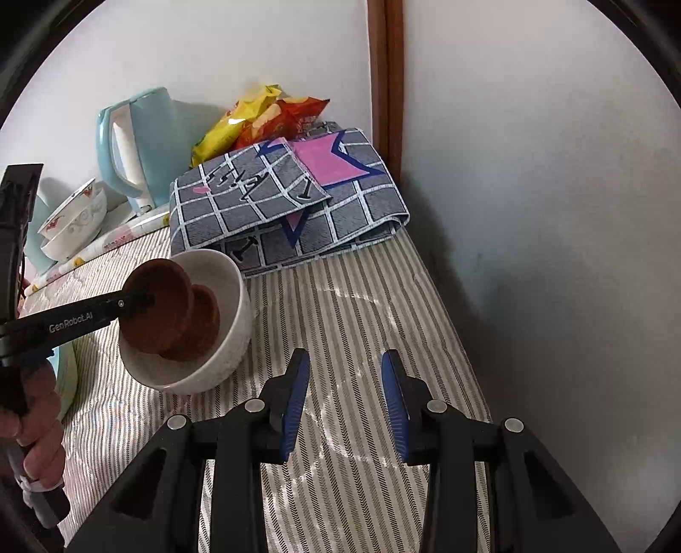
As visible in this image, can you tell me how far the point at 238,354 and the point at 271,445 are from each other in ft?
0.393

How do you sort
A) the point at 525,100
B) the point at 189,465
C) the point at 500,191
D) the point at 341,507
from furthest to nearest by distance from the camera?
the point at 500,191
the point at 525,100
the point at 341,507
the point at 189,465

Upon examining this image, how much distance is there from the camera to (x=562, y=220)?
0.565 ft

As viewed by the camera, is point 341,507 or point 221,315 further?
point 221,315

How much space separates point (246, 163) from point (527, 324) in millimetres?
391

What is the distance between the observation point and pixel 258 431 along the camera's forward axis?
66mm

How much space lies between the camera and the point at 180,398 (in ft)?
0.589

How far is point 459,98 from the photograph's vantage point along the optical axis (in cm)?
25.1

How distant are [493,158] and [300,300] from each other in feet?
0.879

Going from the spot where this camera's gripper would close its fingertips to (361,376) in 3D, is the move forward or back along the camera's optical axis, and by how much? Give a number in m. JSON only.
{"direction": "forward", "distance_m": 0.063}

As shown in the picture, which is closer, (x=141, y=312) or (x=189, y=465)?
(x=189, y=465)

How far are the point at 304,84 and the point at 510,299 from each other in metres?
0.503

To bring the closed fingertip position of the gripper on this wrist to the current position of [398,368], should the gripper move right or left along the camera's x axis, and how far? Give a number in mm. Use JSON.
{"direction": "right", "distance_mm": 19}

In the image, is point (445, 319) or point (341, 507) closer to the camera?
point (341, 507)

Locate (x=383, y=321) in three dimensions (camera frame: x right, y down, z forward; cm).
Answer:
(3.2, 2.7, 22.1)

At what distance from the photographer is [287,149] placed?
0.894ft

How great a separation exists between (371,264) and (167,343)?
194mm

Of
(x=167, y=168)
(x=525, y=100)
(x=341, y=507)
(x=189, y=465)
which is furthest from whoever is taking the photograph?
(x=167, y=168)

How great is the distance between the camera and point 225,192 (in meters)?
0.269

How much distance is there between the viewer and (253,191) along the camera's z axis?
0.272m

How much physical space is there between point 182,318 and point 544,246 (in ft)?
1.063

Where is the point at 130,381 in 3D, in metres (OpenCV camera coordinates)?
(-0.218, 0.093, 0.185)

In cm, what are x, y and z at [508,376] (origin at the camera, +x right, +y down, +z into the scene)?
(23.1, 12.4, 30.5)

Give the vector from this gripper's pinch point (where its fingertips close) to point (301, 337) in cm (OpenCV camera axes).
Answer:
(-3.8, 0.4, 8.4)

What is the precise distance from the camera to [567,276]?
182 mm

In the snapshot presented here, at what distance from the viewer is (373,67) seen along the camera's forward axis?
362 millimetres

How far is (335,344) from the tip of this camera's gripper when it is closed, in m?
0.081
